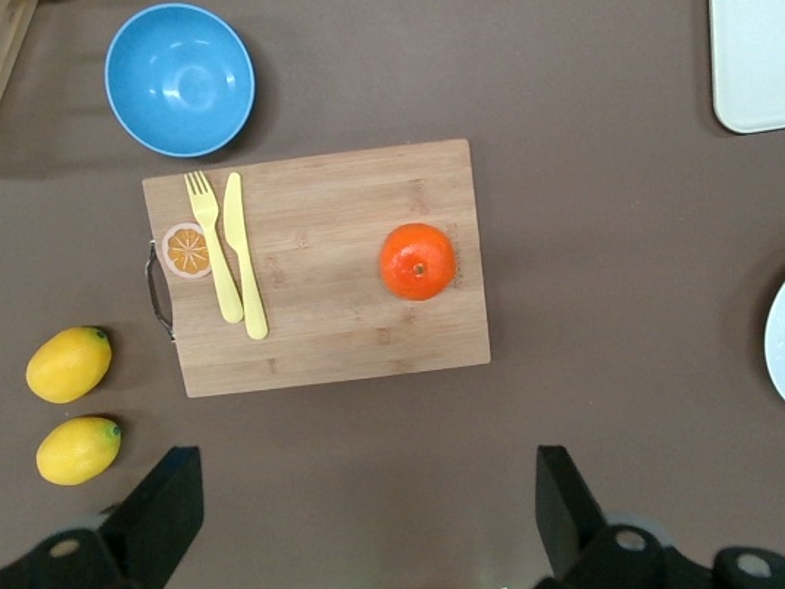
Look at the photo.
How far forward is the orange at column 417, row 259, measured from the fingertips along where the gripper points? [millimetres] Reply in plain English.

I'd say 360 mm.

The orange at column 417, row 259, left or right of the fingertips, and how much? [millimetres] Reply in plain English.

Just about 19 mm right.

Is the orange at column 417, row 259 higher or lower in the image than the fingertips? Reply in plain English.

The orange at column 417, row 259 is higher in the image.

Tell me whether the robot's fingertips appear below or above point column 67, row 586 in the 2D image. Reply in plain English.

In the 2D image, the robot's fingertips are above point column 67, row 586.

